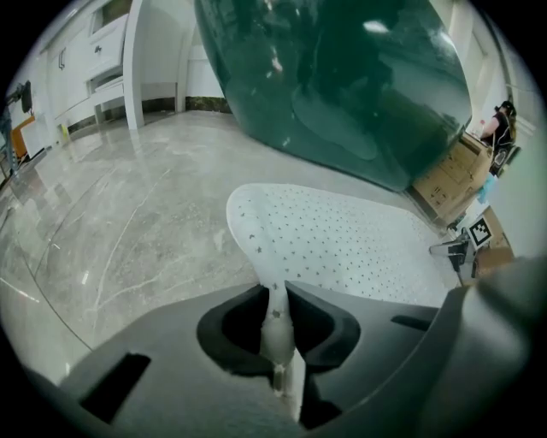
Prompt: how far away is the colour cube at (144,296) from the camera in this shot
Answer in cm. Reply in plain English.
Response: I can't answer that: there isn't a colour cube in the photo.

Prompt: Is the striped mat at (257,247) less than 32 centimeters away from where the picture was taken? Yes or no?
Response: No striped mat in view, so I can't say.

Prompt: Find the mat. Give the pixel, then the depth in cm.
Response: (342,243), 17.2 centimeters

